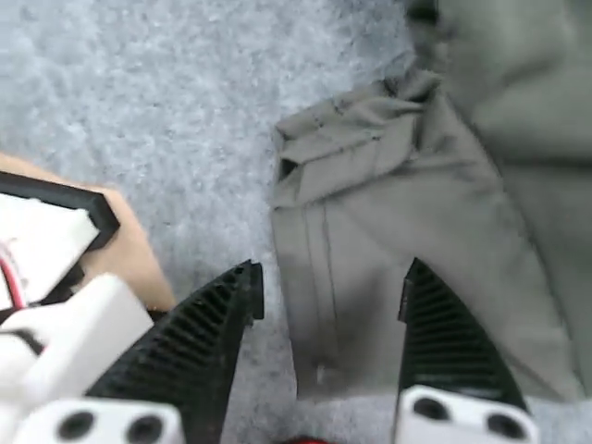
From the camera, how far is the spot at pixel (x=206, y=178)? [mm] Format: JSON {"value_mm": 136}
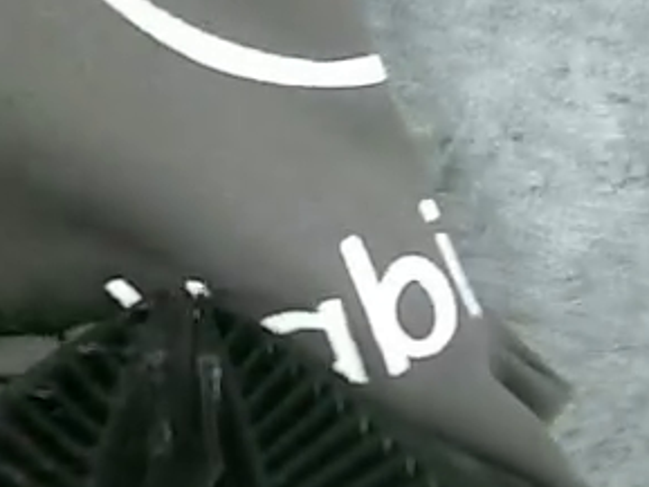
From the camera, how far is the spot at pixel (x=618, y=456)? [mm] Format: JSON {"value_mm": 188}
